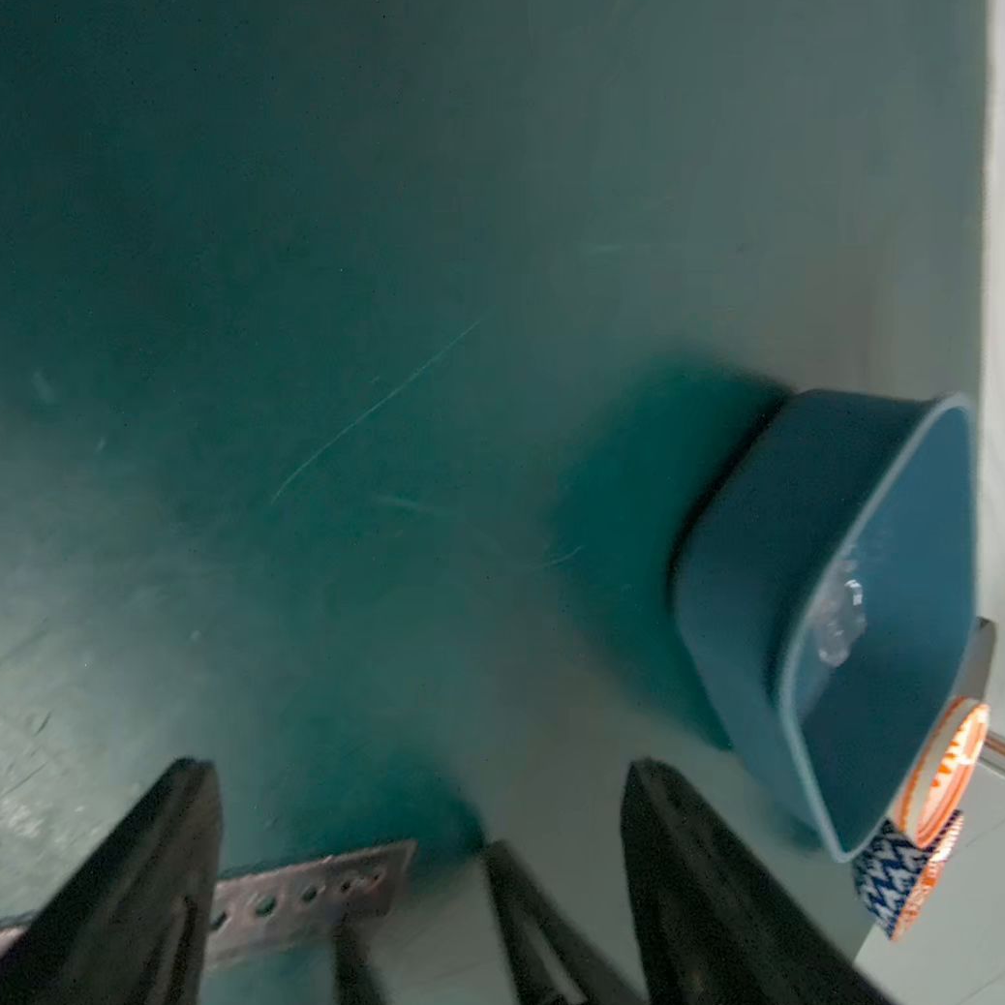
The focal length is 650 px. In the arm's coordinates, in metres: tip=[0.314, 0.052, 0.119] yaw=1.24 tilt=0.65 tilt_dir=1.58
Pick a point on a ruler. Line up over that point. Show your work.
Ruler: pixel (310, 898)
Spot straight below the gripper: (203, 553)
Gap right in the image ≈ 0.026 m
Gap up in the image ≈ -0.132 m
Image right, in the arm's axes = (cos(yaw), sin(yaw)) = (cos(1.24), sin(1.24)) = (0.325, 0.946)
Image up, in the arm's axes = (-sin(yaw), cos(yaw)) = (-0.946, 0.325)
Move = gap right * image right + gap up * image up = 0.026 * (0.325, 0.946) + (-0.132) * (-0.946, 0.325) = (0.133, -0.018) m
Target = tip + move = (0.314, 0.052) + (0.133, -0.018) = (0.447, 0.034) m
Distance to move = sqrt(0.133^2 + (-0.018)^2) = 0.134 m
Lined up before moving (within 0.02 m)? 0.134 >= 0.02, so no
